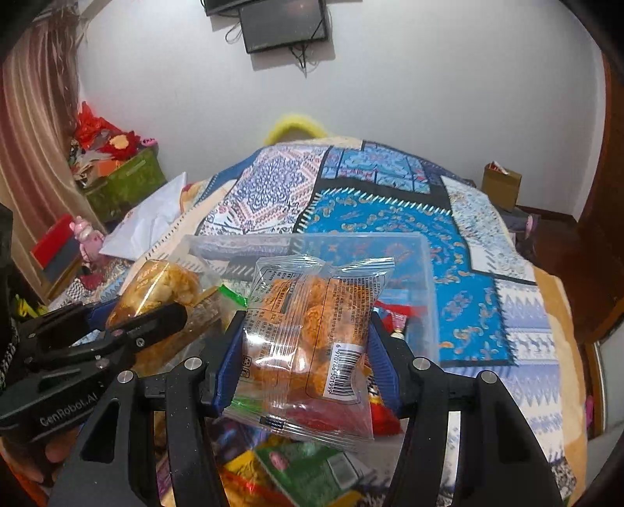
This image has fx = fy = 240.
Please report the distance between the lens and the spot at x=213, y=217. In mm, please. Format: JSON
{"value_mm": 373}
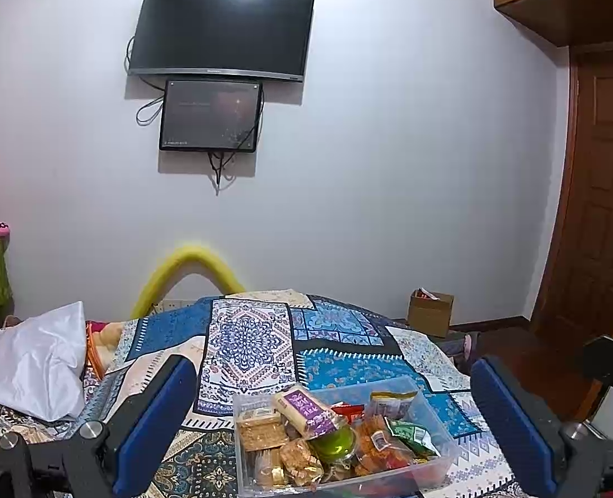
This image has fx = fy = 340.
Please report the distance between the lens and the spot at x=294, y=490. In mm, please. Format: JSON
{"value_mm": 279}
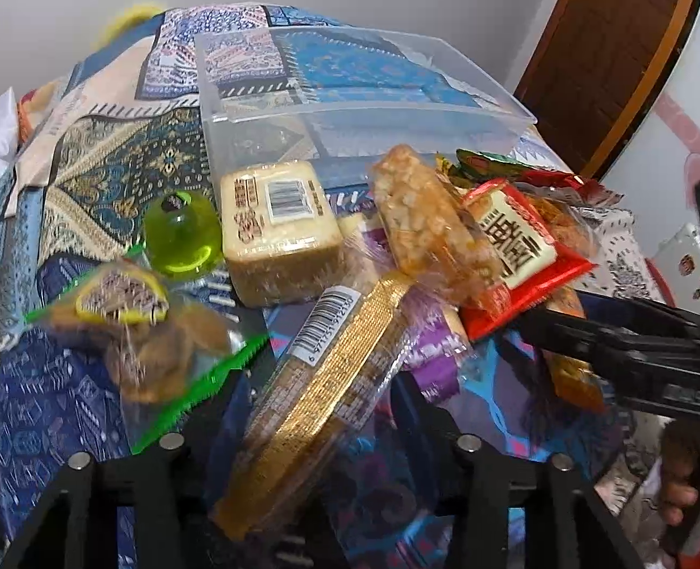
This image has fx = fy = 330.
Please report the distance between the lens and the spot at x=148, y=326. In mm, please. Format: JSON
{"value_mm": 107}
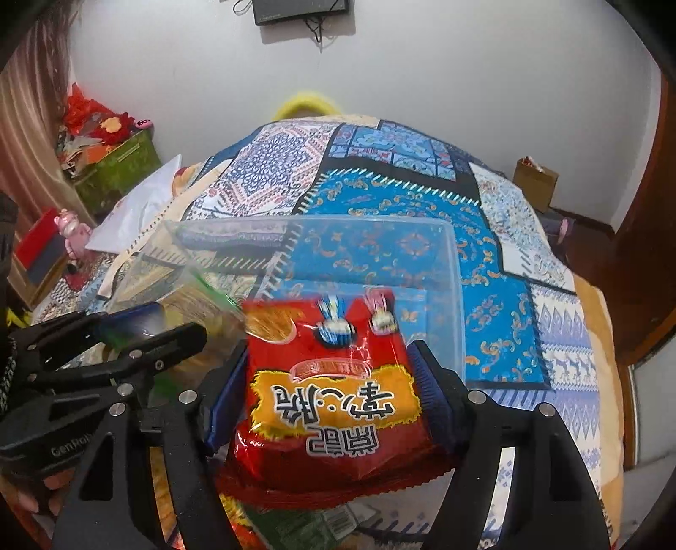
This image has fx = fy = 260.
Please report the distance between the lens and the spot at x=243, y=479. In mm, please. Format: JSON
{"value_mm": 68}
